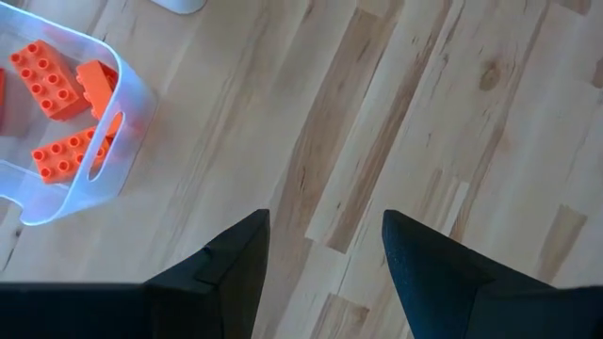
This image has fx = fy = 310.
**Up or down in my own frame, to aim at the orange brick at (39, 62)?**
up

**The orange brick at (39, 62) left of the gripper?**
Yes

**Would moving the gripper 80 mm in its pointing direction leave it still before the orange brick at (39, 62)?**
Yes

